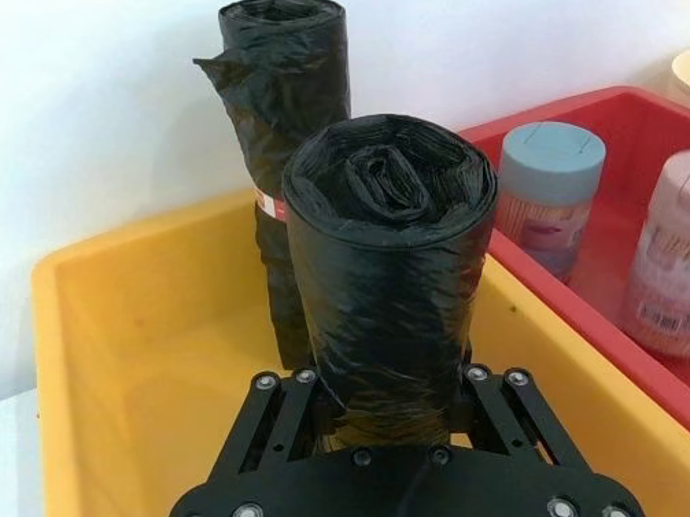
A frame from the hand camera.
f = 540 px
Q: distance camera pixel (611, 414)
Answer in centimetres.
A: 17.0 centimetres.
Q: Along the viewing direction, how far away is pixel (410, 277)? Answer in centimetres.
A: 10.8 centimetres.
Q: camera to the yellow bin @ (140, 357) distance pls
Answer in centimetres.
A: 29.0 centimetres.
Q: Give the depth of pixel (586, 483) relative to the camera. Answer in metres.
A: 0.104 metres.
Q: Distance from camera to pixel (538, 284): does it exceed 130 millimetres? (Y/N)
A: Y.
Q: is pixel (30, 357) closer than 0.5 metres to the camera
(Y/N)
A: Y.
